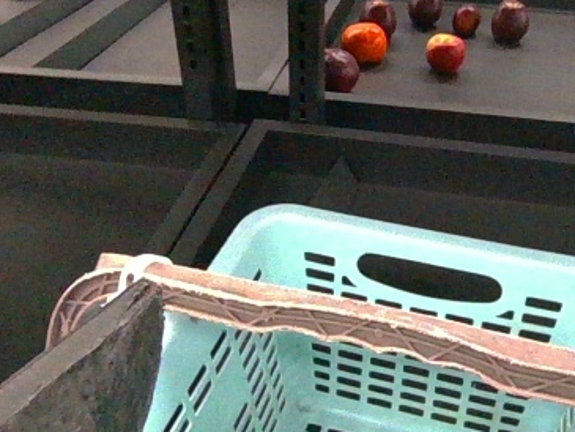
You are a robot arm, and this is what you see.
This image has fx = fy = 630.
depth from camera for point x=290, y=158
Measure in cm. approximately 85.8 cm
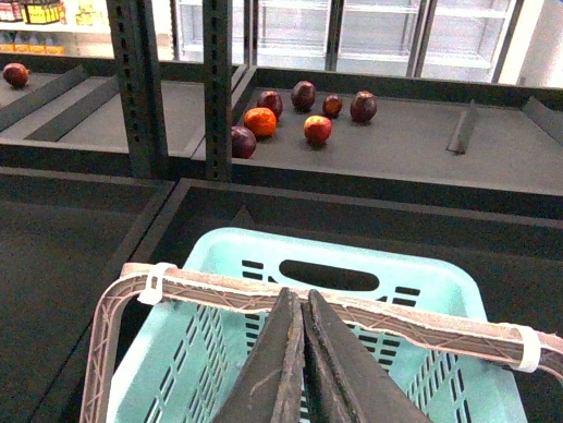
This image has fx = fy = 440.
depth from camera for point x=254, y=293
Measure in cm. approximately 24.4 cm
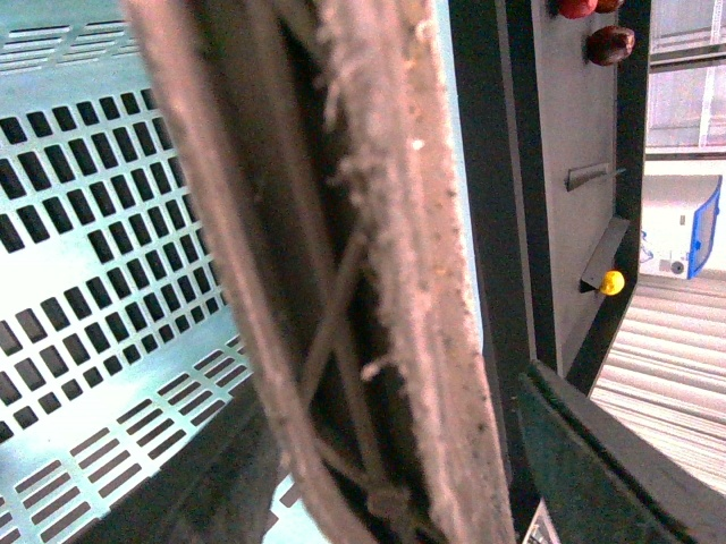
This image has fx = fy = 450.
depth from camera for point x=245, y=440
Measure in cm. approximately 7.3 cm
